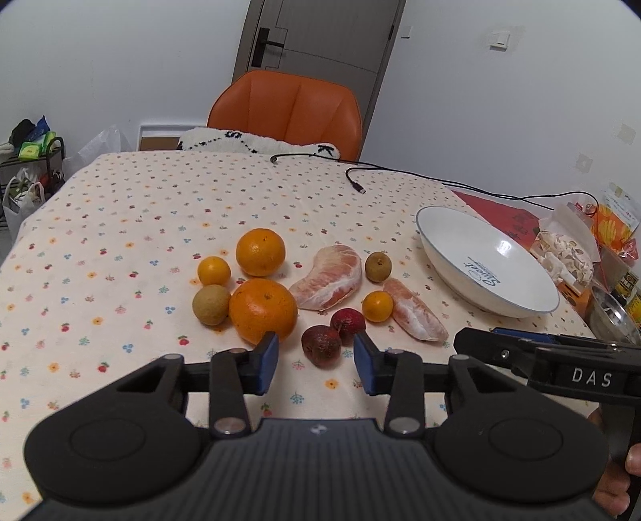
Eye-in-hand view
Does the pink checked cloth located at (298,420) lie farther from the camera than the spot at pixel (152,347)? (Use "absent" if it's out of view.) absent
Point to the flowered tablecloth, then give the depth in centimeters. (Use "absent" if it's out of view.) (120,225), 24.4 centimeters
Is the camera closer to the spot at pixel (348,401) than to the spot at pixel (470,120)? yes
Is the spot at pixel (110,260) farther from the camera than the spot at pixel (217,389), or is it the other way around? spot at pixel (110,260)
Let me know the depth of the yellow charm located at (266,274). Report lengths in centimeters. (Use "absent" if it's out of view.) absent
